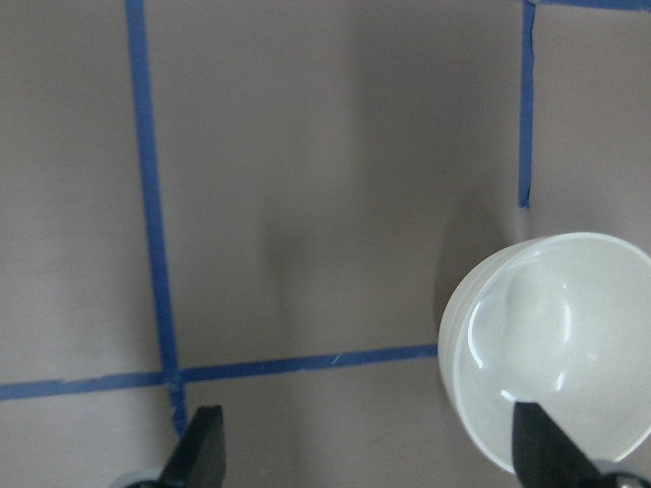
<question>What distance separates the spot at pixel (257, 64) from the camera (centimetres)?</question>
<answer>~29.1 cm</answer>
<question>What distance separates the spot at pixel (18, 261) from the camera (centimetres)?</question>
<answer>~27.9 cm</answer>
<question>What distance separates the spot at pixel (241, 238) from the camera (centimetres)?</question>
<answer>~30.2 cm</answer>
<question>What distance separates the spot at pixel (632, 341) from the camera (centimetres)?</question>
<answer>~32.5 cm</answer>
